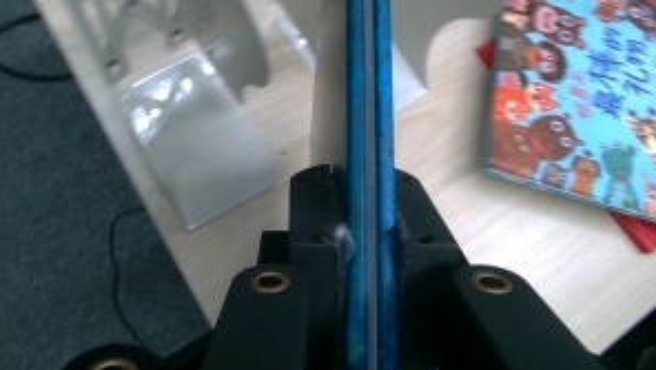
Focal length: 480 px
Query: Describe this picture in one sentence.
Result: A black gripper holds a thin blue-edged object upright above a light wooden table, with a colourful illustrated children's book on the right and some clear or grey plastic pieces on the left.
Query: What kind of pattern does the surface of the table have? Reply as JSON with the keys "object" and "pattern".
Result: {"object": "table", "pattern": "light wood grain"}
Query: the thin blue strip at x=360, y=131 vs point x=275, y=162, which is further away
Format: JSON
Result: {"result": "point x=275, y=162"}
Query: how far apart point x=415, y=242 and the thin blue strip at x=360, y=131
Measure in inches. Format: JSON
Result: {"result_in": 0.8}
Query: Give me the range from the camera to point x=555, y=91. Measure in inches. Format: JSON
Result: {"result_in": 17.4}
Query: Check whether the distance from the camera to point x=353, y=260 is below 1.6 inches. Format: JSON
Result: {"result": false}
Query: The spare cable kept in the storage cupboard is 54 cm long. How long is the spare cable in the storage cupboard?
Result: The spare cable in the storage cupboard is 54 cm long.
